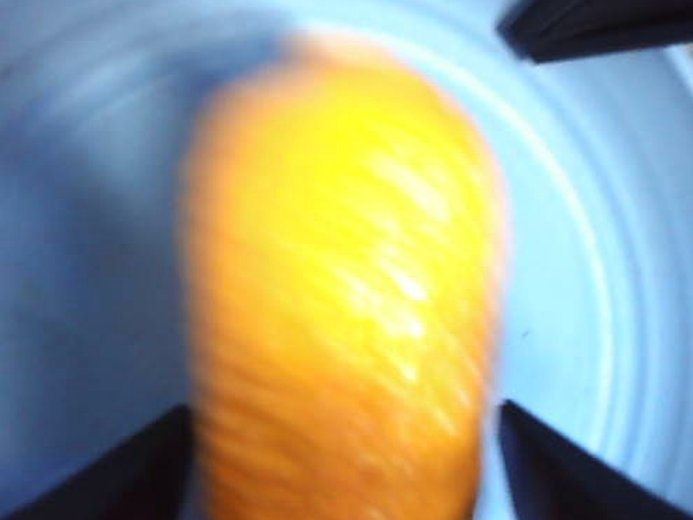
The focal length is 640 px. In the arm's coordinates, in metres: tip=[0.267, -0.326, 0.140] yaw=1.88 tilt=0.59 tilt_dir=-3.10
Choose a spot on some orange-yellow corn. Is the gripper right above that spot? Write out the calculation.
Orange-yellow corn: at (345, 338)
Spot straight below the gripper: (352, 420)
Offset right in the picture ≈ -0.004 m
Offset up in the picture ≈ 0.014 m
Picture right, in the arm's axes = (cos(yaw), sin(yaw)) = (cos(1.88), sin(1.88)) = (-0.304, 0.953)
Picture up, in the arm's axes = (-sin(yaw), cos(yaw)) = (-0.953, -0.304)
Move = offset right × picture right + offset up × picture up = -0.004 × (-0.304, 0.953) + 0.014 × (-0.953, -0.304) = (-0.012, -0.008) m
Goal = tip + move = (0.267, -0.326) + (-0.012, -0.008) = (0.255, -0.334) m
Length of the move = √((-0.012)² + (-0.008)²) = 0.014 m
Lined up (within 0.02 m)? 0.014 < 0.02, so yes
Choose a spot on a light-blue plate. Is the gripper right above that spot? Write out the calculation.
Light-blue plate: at (28, 210)
Spot straight below the gripper: (352, 420)
Offset right in the picture ≈ -0.065 m
Offset up in the picture ≈ 0.043 m
Picture right, in the arm's axes = (cos(yaw), sin(yaw)) = (cos(1.88), sin(1.88)) = (-0.304, 0.953)
Picture up, in the arm's axes = (-sin(yaw), cos(yaw)) = (-0.953, -0.304)
Move = offset right × picture right + offset up × picture up = -0.065 × (-0.304, 0.953) + 0.043 × (-0.953, -0.304) = (-0.021, -0.075) m
Goal = tip + move = (0.267, -0.326) + (-0.021, -0.075) = (0.246, -0.401) m
Length of the move = √((-0.021)² + (-0.075)²) = 0.078 m
Lined up (within 0.02 m)? 0.078 ≥ 0.02, so no
